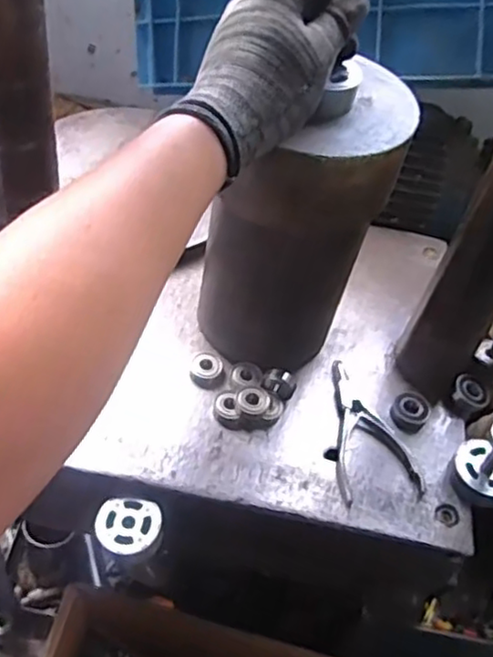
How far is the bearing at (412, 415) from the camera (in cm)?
61.1
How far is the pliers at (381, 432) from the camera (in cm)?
59.1
